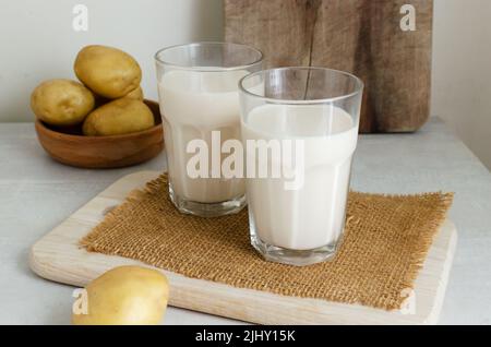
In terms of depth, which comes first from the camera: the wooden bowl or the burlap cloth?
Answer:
The burlap cloth
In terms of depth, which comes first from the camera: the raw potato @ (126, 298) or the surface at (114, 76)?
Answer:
The raw potato @ (126, 298)
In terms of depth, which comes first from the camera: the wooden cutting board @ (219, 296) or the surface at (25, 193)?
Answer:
The wooden cutting board @ (219, 296)
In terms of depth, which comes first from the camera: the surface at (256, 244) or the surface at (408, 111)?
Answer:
The surface at (256, 244)
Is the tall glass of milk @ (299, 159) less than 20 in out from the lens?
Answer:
No
